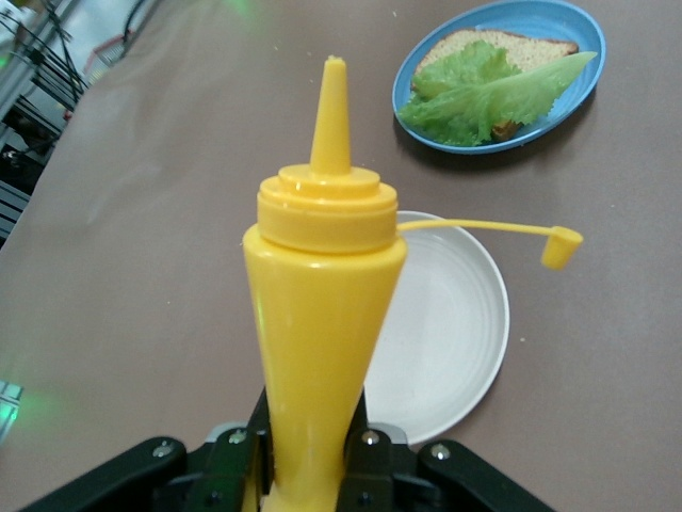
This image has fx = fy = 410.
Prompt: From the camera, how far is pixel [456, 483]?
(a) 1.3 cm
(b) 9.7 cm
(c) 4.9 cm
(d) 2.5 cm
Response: b

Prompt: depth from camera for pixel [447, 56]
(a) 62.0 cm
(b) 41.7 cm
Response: b

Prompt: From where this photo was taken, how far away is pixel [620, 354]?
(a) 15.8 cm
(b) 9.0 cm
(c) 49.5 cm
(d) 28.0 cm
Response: d

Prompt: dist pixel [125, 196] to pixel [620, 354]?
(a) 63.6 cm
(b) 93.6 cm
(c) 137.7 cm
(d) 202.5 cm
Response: a

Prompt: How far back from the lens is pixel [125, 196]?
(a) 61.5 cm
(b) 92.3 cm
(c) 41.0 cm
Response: a

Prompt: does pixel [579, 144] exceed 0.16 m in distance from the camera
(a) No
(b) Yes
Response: b

